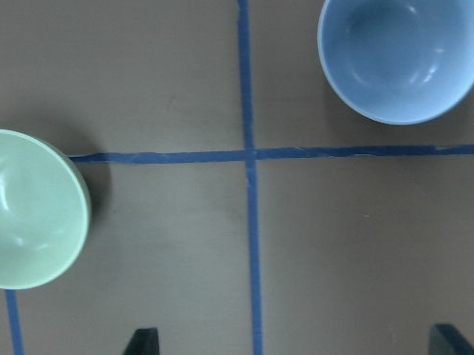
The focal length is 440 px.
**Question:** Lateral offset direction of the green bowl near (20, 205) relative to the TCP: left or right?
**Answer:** Looks like left.

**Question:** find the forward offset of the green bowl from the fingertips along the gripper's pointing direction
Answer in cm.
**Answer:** 25 centimeters from the fingertips.

